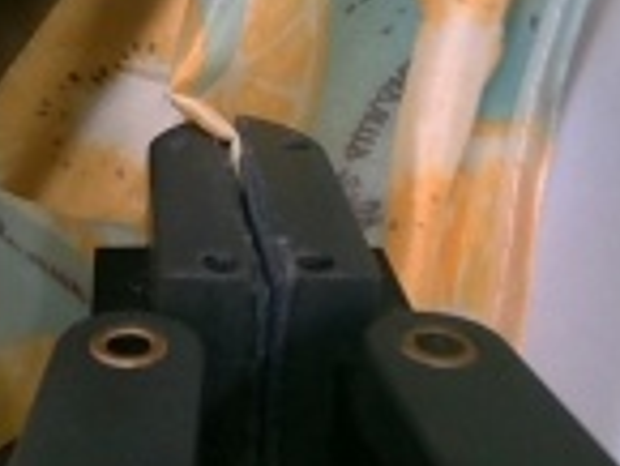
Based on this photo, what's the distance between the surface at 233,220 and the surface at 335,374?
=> 1.7 cm
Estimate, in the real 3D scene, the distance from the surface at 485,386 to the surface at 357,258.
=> 1.7 cm
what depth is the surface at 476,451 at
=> 6.6 cm
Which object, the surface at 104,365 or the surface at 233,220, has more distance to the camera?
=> the surface at 233,220
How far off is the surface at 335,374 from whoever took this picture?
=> 8.4 cm
